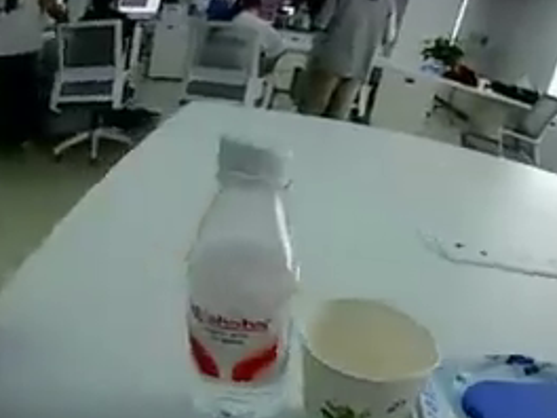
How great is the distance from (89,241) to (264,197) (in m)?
0.322

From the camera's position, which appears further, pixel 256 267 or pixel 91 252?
pixel 91 252

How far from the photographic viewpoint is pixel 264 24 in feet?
8.582

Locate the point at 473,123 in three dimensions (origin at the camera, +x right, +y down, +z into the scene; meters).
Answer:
(1.664, -0.821, 3.656)

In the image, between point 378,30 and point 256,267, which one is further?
point 378,30

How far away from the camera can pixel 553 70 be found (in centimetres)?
394.3

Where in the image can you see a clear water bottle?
(241, 315)

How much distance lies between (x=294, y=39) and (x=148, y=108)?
114.6 centimetres

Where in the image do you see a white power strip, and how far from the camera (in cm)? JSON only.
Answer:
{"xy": [520, 258], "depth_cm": 51.5}

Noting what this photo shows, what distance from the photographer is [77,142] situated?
2.984 meters

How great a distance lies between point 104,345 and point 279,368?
16.9 centimetres

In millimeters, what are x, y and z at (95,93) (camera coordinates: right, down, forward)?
(-1172, -755, 2575)

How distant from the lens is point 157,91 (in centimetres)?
352.7

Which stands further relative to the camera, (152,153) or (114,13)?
(114,13)

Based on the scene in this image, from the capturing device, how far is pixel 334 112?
293.6cm

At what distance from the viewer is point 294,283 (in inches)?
7.81

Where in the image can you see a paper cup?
(359, 370)

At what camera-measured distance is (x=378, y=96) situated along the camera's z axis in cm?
317.5

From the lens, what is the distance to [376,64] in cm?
306.9

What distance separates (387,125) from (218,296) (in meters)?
3.220
